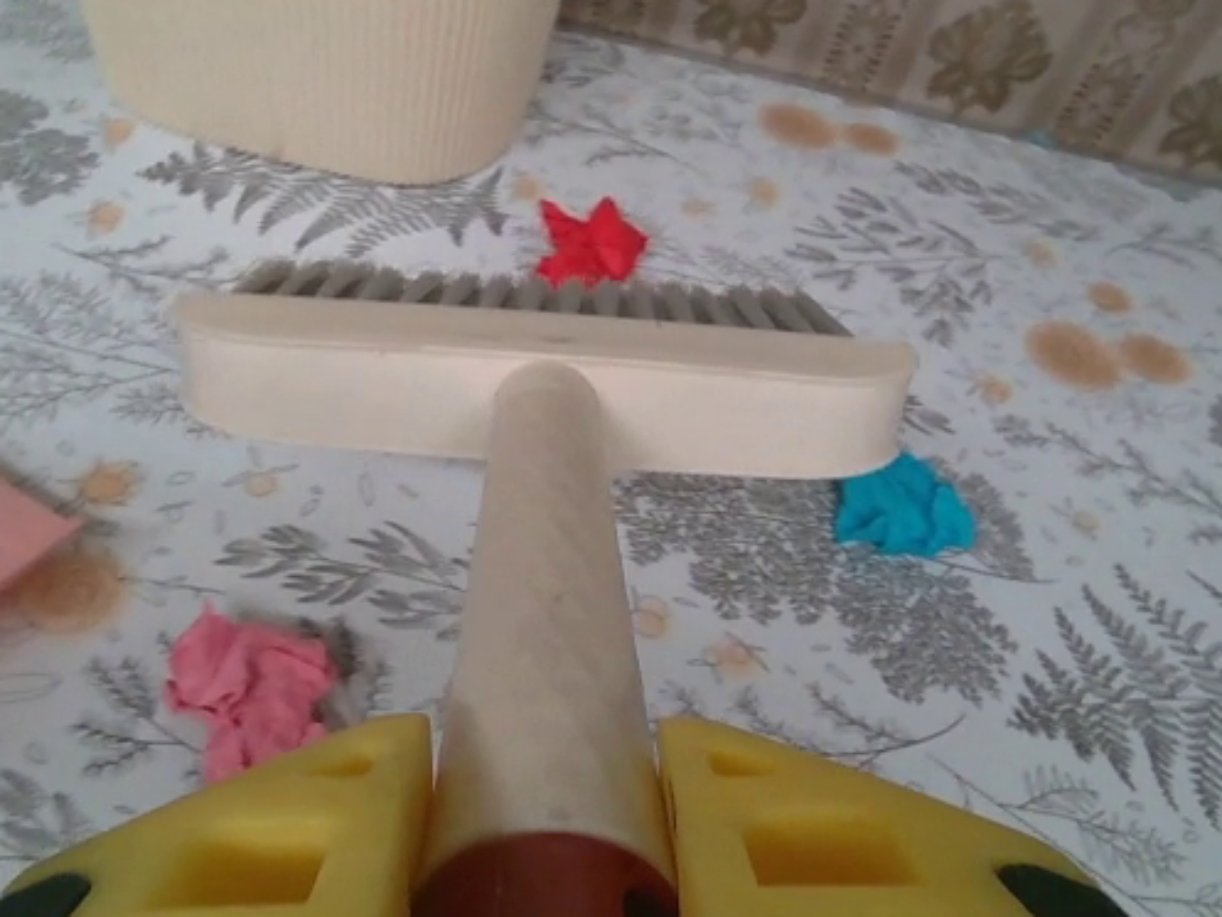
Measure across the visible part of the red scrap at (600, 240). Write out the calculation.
Actual span ≈ 4.2 cm
Endpoints: (549, 240), (647, 240)
Span in pixels = 647 - 549 = 98 px
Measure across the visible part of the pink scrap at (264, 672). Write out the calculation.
Actual span ≈ 4.1 cm
Endpoints: (182, 713), (325, 642)
Span in pixels = √((325 - 182)² + (713 - 642)²) = 160 px
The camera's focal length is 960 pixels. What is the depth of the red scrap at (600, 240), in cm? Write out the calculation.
Depth = focal length × actual span / span in pixels = 960 × 4.2 / 98 = 41.1 cm
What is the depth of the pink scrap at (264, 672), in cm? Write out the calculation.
Depth = focal length × actual span / span in pixels = 960 × 4.1 / 160 = 24.6 cm
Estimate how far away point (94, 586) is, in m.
0.287
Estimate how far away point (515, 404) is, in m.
0.171
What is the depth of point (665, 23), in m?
0.568
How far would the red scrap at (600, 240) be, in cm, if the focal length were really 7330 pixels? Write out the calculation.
Depth = focal length × actual span / span in pixels = 7330 × 4.2 / 98 = 314.1 cm
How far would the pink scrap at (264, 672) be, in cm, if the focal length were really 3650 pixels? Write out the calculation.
Depth = focal length × actual span / span in pixels = 3650 × 4.1 / 160 = 93.5 cm
